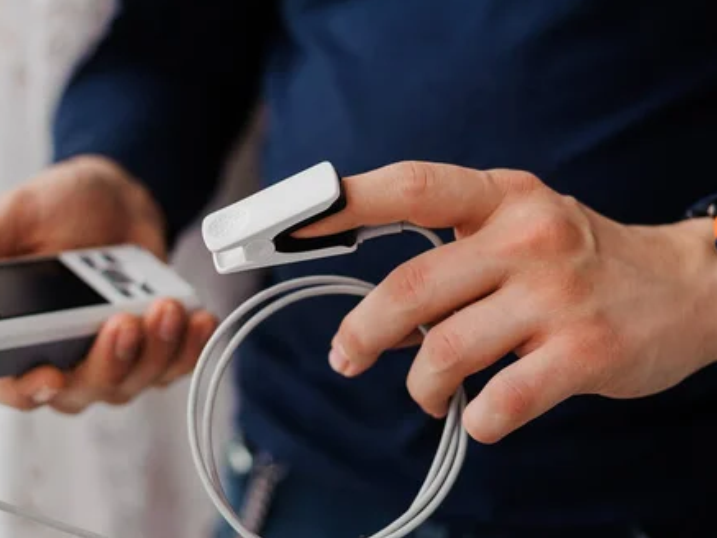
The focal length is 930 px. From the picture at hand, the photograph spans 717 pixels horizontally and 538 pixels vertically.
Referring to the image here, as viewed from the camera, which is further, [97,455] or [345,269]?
[97,455]

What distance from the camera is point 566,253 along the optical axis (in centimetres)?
38

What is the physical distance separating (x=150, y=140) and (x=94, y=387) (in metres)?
0.25

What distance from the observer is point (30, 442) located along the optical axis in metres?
0.88

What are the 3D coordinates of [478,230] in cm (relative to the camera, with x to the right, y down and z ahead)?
(5, -2, 38)

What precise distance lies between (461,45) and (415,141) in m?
0.06

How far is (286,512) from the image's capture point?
0.70m

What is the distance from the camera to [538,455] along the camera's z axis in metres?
0.59

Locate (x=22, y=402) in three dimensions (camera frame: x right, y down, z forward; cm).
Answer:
(-18, 7, 48)

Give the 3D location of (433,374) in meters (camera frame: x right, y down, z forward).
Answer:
(0.03, 0.04, 0.39)

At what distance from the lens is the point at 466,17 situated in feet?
1.83

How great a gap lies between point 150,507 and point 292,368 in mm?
361

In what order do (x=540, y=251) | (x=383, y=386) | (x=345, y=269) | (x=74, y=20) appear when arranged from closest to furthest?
1. (x=540, y=251)
2. (x=345, y=269)
3. (x=383, y=386)
4. (x=74, y=20)

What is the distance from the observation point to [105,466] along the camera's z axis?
3.01 feet

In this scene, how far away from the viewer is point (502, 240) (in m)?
0.37

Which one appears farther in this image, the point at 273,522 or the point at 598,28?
the point at 273,522

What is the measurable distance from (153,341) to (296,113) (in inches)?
8.1

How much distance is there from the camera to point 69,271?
53cm

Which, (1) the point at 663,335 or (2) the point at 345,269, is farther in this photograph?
(2) the point at 345,269

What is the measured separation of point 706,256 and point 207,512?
2.23 feet

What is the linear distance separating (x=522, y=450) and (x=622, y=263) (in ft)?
0.74

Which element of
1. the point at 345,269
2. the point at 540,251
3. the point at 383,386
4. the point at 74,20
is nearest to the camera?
the point at 540,251

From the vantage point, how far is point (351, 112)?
1.91 feet
